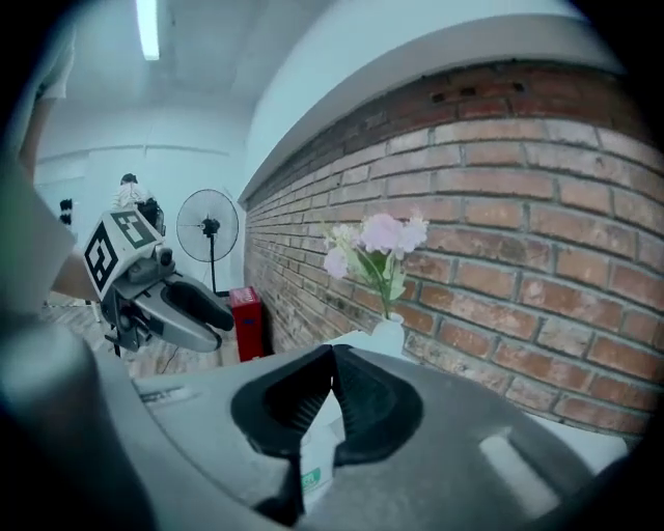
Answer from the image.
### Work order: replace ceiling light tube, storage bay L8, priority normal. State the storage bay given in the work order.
Bay L8

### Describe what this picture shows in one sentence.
A wrist-view of a gripper holding a white item, with flowers in a white vase by a brick wall, another gripper with black-and-white markers, and a standing fan in the background.

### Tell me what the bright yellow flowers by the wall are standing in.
The flowers are pale pink and white rather than bright yellow, and they stand in a white vase.

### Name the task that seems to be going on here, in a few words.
Gripping a small white item

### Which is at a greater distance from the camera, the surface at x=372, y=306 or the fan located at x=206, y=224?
The fan located at x=206, y=224

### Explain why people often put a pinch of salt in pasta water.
Salt seasons the pasta as it cooks, giving it more flavor.

